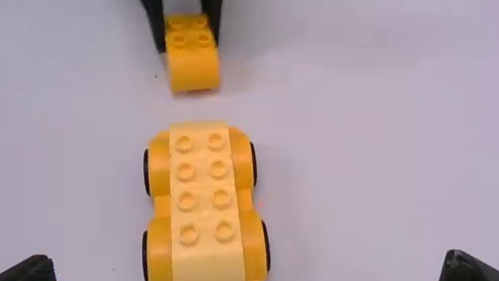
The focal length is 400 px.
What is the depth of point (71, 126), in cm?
25.5
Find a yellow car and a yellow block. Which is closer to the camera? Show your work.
Yellow car: at (205, 249), depth ≈ 17.7 cm
Yellow block: at (192, 53), depth ≈ 25.7 cm
Compare the depths: 17.7 < 25.7
Closer to the camera: yellow car
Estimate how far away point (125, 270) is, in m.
0.207
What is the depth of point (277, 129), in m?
0.264
